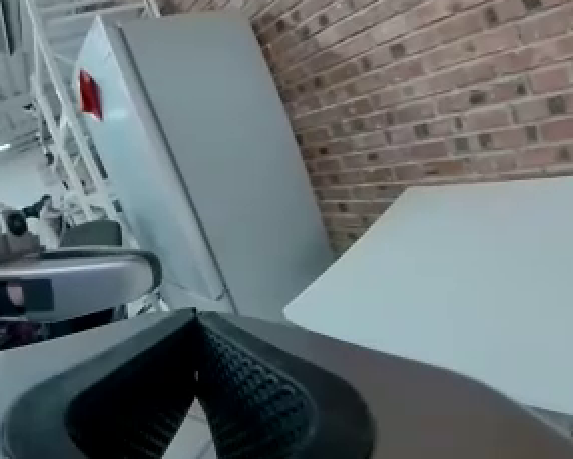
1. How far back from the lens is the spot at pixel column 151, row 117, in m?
Approximately 0.679 metres.
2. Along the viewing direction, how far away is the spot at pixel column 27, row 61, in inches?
Approximately 89.7 inches.
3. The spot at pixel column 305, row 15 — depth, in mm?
Approximately 841 millimetres.
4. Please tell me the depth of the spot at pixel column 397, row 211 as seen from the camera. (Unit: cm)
Approximately 86.3 centimetres.
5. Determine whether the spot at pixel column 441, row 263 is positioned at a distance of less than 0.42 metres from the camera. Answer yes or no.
No.
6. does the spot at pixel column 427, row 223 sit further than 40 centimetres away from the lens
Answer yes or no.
Yes.
